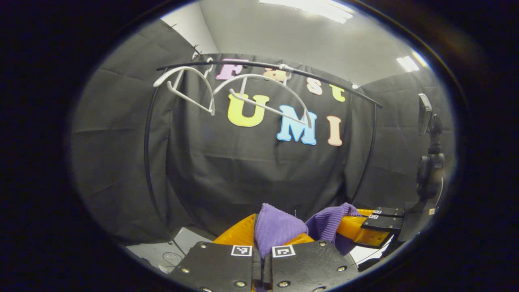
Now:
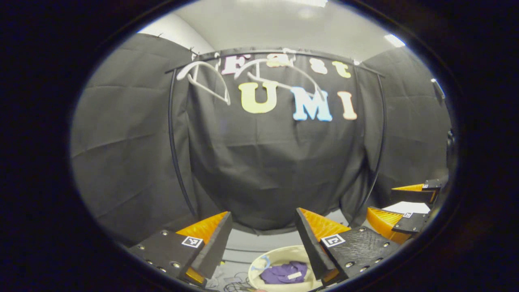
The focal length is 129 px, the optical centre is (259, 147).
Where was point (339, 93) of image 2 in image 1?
[328, 117]
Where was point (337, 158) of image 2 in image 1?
[315, 182]
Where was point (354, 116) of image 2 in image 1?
[339, 142]
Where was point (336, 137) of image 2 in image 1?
[316, 162]
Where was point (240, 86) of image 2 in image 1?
[230, 96]
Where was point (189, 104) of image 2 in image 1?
[176, 104]
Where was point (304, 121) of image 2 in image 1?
[287, 141]
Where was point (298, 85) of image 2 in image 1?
[288, 104]
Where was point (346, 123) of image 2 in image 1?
[329, 149]
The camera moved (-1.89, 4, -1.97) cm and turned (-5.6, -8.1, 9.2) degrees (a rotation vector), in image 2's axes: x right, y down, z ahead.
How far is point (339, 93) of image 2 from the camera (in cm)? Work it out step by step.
Match in image 1: (328, 117)
Lens distortion: too large to triangulate
Depth by eye ≈ 84.5 cm
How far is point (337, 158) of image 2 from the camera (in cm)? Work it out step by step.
Match in image 1: (315, 182)
Lens distortion: too large to triangulate
Depth by eye ≈ 83.8 cm
